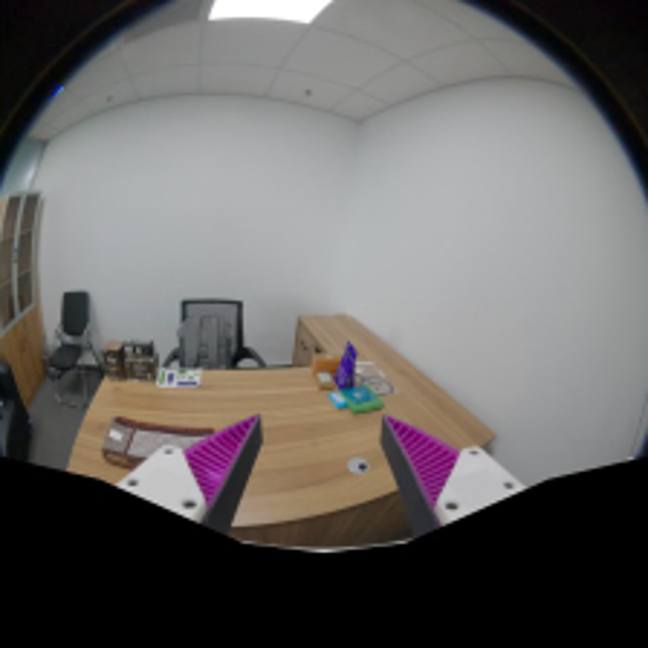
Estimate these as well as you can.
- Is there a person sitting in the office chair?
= No, nobody is sitting in the chair.
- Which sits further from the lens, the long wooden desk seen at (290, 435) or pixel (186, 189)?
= pixel (186, 189)
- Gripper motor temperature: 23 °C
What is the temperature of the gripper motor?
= The gripper motor is at 23 °C.
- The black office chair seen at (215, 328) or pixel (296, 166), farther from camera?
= pixel (296, 166)
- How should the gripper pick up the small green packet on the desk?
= Grip it gently by its sides.
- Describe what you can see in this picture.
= A gripper with two magenta-ridged fingers faces a wooden desk holding several small items, with chairs and plain white walls behind it.
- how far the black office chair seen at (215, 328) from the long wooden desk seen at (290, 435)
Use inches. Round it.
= 35
